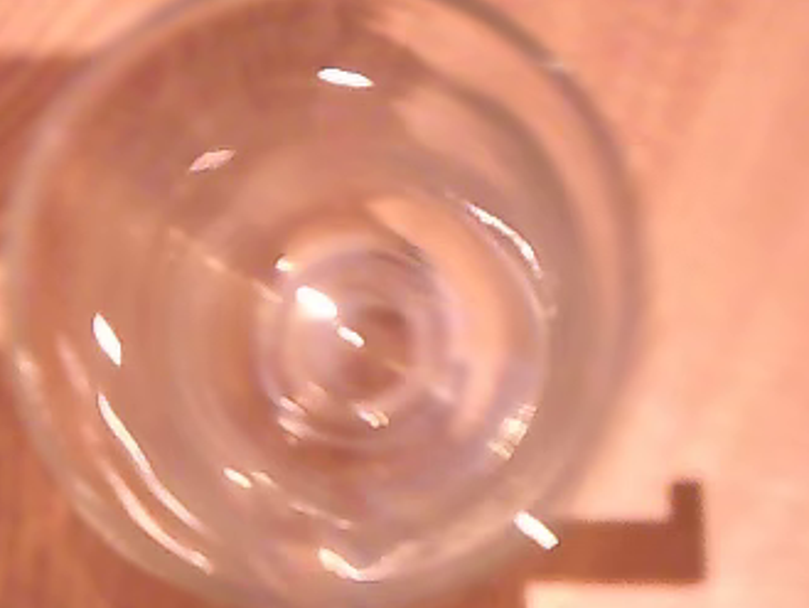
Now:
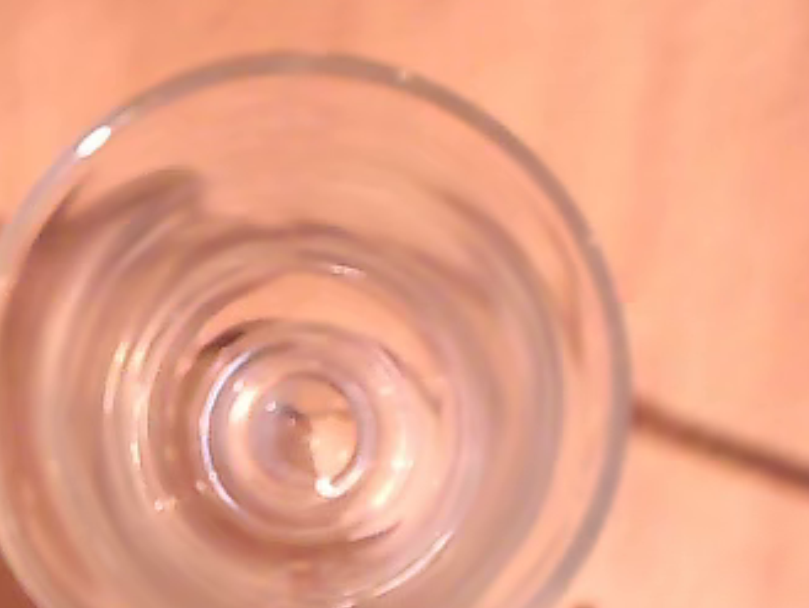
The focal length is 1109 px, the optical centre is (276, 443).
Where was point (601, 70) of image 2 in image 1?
out of view
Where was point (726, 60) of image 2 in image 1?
out of view
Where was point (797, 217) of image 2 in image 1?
out of view
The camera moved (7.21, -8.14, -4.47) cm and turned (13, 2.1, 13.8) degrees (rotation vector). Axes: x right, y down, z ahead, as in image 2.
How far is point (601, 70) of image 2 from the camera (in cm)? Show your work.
Same point in image 1: out of view, so can't triangulate
Depth ≈ 28.0 cm
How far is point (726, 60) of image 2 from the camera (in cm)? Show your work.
Same point in image 1: out of view, so can't triangulate
Depth ≈ 27.6 cm
